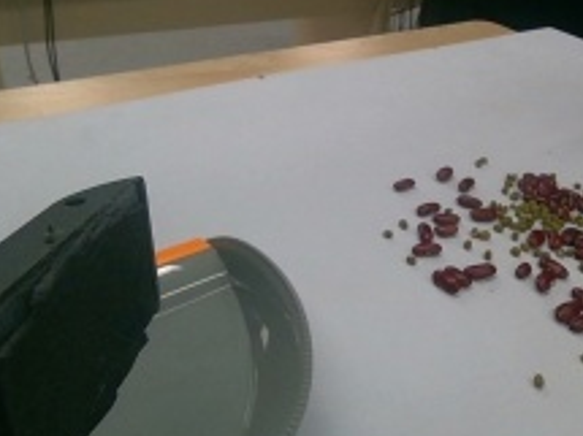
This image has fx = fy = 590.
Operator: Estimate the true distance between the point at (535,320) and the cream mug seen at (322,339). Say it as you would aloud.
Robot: Not in the image
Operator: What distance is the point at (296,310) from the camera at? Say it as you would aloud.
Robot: Twenty-two centimetres
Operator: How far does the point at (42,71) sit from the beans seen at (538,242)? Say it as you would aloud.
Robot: One hundred forty-eight centimetres
